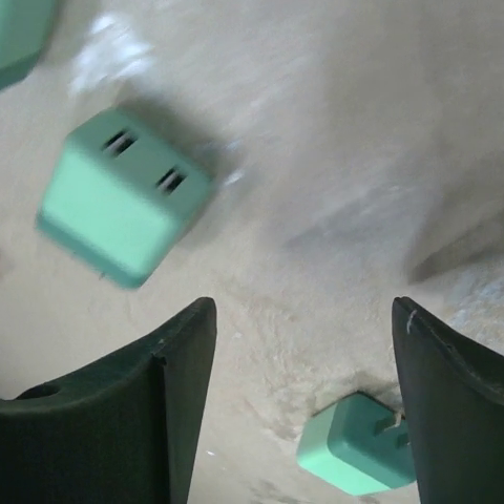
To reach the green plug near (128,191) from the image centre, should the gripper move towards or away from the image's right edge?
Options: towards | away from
away from
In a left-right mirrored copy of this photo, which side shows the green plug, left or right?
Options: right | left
right
